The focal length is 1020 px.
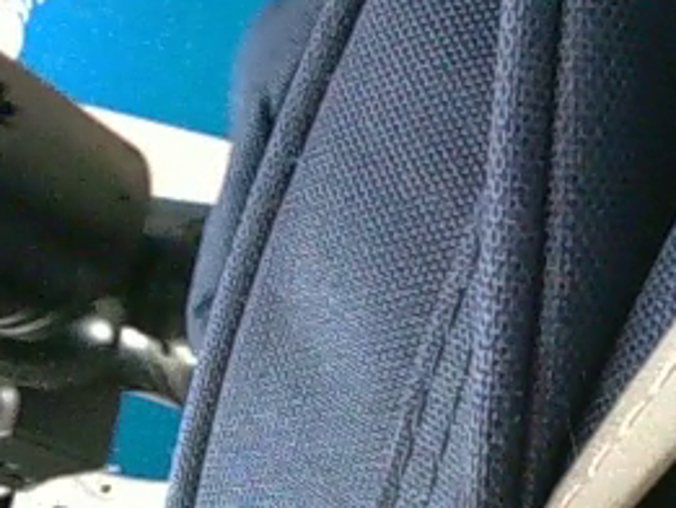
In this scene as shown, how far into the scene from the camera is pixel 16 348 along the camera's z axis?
0.936 ft

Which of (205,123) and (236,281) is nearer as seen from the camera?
(236,281)

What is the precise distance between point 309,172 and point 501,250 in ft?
0.124

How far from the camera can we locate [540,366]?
0.079m

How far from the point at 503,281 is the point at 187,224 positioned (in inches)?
7.88

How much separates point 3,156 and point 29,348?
0.072m

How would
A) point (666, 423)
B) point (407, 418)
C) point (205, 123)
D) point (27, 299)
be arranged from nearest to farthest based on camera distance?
point (666, 423) < point (407, 418) < point (27, 299) < point (205, 123)

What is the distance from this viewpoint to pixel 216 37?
2.430ft

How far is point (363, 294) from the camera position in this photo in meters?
0.110

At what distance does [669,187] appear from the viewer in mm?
82

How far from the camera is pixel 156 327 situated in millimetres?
265

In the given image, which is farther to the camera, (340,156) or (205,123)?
(205,123)

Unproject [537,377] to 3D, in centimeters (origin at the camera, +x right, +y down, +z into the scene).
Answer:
(1.6, 1.0, 7.9)

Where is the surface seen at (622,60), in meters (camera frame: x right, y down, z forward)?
(0.023, -0.016, 0.080)

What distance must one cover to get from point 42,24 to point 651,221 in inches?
27.65

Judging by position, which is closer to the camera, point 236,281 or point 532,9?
point 532,9

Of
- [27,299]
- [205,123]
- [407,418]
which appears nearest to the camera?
[407,418]

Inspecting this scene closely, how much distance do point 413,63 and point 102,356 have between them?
0.194 meters

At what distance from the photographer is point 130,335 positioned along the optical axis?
0.885 feet

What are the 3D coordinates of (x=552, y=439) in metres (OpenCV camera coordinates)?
(0.017, 0.014, 0.078)

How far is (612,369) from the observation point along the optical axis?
79 millimetres

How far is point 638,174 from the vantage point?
8.1 cm

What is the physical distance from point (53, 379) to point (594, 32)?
23.9 cm
